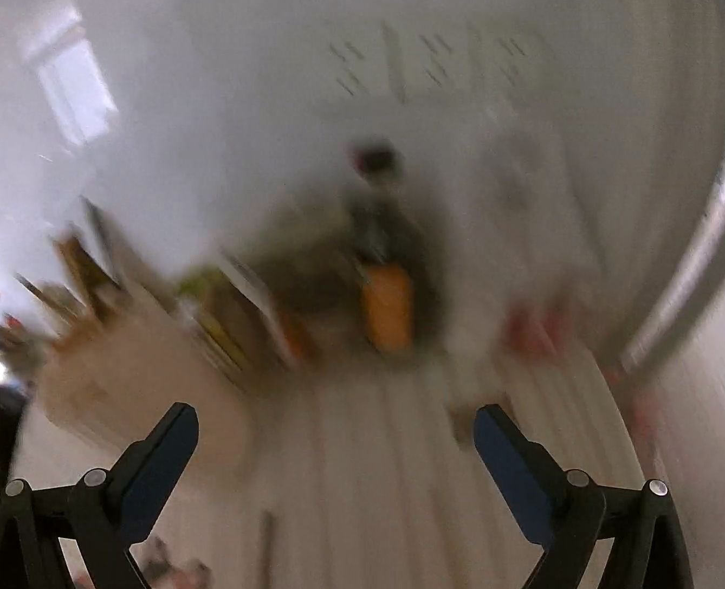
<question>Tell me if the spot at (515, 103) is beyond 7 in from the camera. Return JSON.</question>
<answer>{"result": true}</answer>
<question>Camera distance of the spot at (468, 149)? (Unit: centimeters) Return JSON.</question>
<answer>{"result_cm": 27.2}</answer>
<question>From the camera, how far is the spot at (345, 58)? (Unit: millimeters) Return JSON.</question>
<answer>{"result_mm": 256}</answer>
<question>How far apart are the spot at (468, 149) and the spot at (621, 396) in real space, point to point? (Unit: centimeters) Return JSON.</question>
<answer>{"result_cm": 41.8}</answer>
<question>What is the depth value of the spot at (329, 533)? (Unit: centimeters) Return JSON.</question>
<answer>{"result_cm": 26.3}</answer>
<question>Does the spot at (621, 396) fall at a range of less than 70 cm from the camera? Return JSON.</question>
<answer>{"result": true}</answer>
